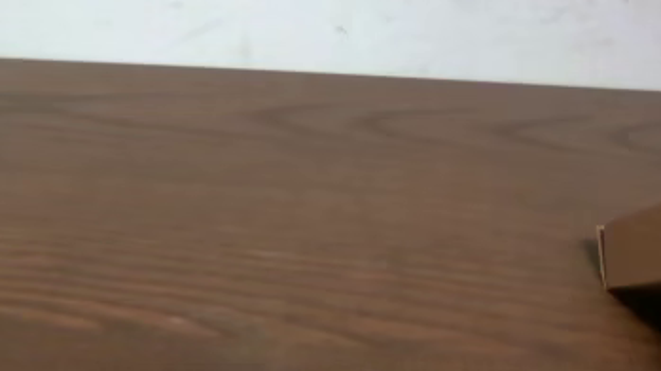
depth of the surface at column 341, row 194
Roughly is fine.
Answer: Around 0.43 m.
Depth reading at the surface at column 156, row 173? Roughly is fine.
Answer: Depth: 0.43 m.
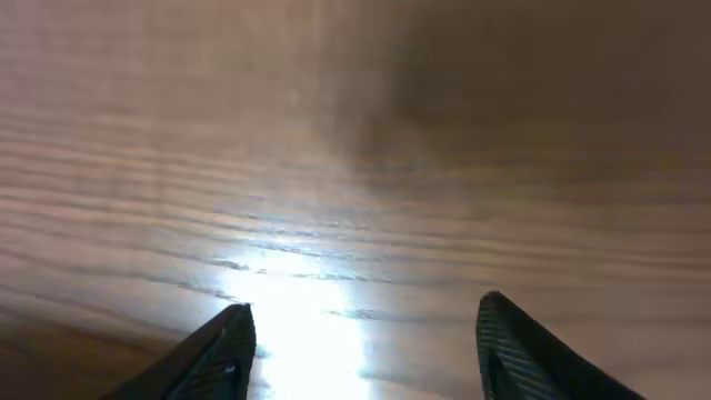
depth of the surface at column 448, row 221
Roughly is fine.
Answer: Around 0.15 m.
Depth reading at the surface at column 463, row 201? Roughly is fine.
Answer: Depth: 0.15 m.
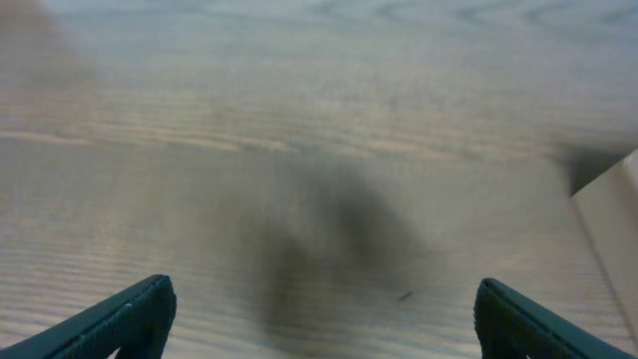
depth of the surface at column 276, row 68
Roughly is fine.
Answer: Around 0.39 m.
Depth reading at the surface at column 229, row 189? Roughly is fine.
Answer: Depth: 0.31 m.
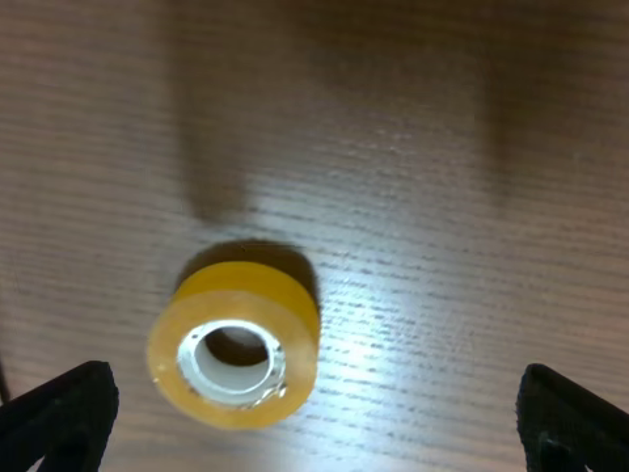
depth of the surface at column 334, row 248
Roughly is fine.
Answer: Around 0.14 m.
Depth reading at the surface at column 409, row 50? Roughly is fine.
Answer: Depth: 0.11 m.
